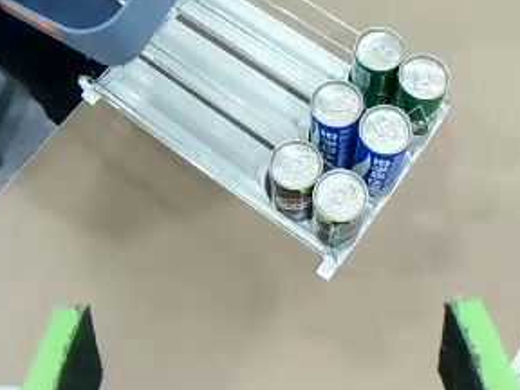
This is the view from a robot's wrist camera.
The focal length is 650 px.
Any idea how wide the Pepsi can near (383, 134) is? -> 0.047 metres
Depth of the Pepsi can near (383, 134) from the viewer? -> 0.607 metres
